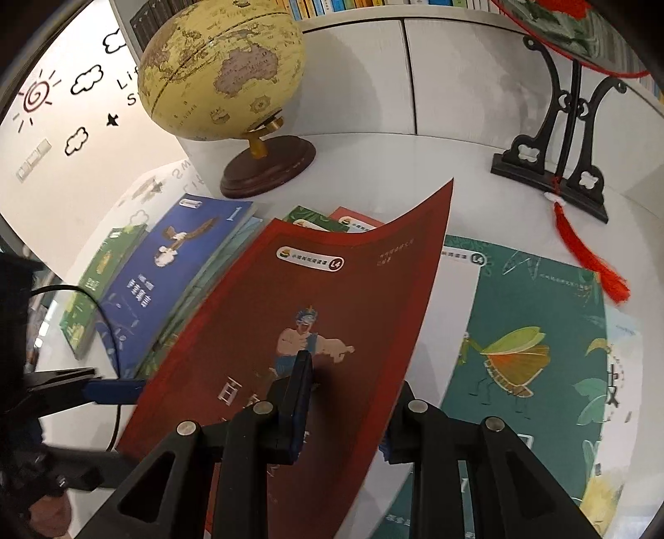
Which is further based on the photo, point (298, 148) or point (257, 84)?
point (298, 148)

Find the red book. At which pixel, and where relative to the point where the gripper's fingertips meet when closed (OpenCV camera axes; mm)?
[291, 332], offset (-27, -15, 16)

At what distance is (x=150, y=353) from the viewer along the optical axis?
0.585 feet

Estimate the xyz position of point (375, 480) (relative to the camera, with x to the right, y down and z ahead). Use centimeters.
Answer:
(1.9, 8.7, 9.6)

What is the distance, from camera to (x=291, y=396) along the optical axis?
0.277 feet

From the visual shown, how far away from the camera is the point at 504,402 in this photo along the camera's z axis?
96 millimetres

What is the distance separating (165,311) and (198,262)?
2.19 inches

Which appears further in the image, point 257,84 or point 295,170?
point 295,170

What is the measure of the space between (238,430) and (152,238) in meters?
0.321

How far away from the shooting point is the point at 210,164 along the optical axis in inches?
15.25

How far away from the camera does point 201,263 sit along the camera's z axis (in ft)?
0.702

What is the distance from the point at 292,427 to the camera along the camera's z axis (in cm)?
7.1

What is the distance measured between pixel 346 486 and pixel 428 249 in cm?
9.7

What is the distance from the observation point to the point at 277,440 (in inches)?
2.63

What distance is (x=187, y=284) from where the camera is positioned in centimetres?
20.5

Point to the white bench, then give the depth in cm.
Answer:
(415, 166), 24.4 cm

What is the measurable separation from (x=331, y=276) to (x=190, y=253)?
16.4 cm

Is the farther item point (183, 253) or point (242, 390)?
point (183, 253)

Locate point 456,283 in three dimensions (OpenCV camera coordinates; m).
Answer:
(0.070, -0.006, 0.136)

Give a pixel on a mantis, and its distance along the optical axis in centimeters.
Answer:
(519,353), 10.6 centimeters
